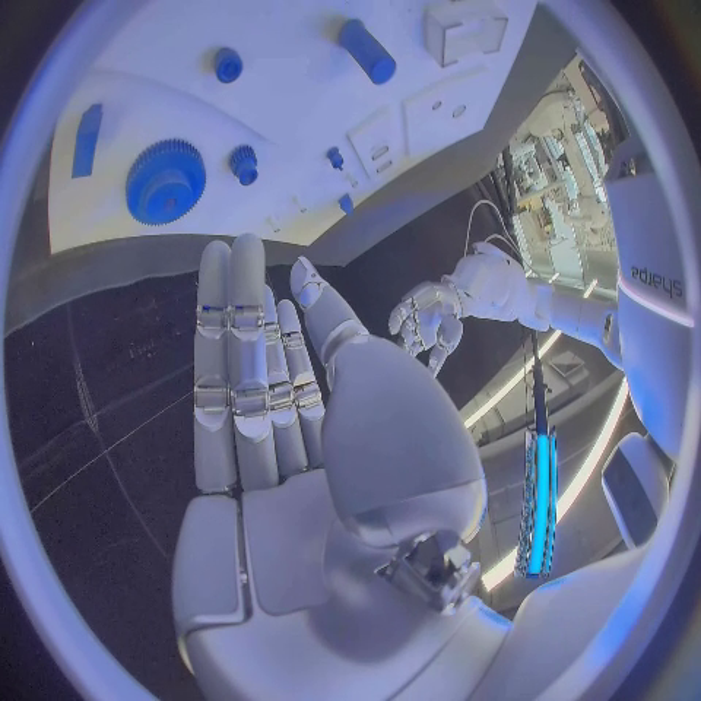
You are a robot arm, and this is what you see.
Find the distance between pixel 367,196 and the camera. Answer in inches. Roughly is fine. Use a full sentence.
From the lens, pixel 367,196 is about 12 inches away.

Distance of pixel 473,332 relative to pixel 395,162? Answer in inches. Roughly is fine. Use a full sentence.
The direct distance between pixel 395,162 and pixel 473,332 works out to 48 inches.

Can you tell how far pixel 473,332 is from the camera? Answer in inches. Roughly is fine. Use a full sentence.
The distance between the lens and pixel 473,332 is 45 inches.

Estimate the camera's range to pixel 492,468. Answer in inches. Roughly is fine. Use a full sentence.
From the viewpoint of this photo, pixel 492,468 is 85 inches away.

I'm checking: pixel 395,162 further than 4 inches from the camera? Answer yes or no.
yes

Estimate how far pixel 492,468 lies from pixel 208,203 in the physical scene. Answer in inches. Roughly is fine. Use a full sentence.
The real-world distance between pixel 208,203 and pixel 492,468 is approximately 133 inches.

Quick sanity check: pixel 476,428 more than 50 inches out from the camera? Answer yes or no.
yes

